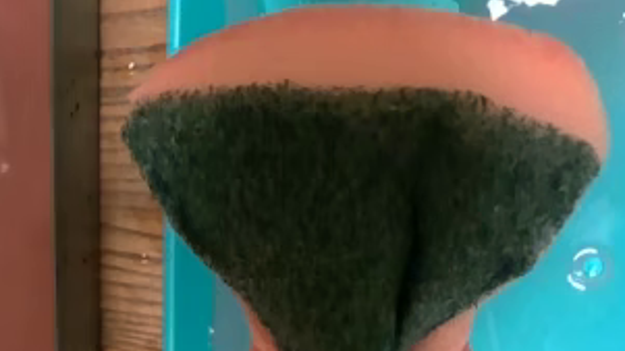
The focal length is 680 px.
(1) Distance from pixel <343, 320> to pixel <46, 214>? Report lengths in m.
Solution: 0.197 metres.
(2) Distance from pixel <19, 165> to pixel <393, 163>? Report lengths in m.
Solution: 0.204 metres.
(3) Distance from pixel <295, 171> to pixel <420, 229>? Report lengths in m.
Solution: 0.016 metres.
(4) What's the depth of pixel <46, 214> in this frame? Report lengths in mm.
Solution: 248 millimetres.
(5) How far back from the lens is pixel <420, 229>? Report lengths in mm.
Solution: 78 millimetres.
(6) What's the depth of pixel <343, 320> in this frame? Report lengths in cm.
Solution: 7.8 centimetres.
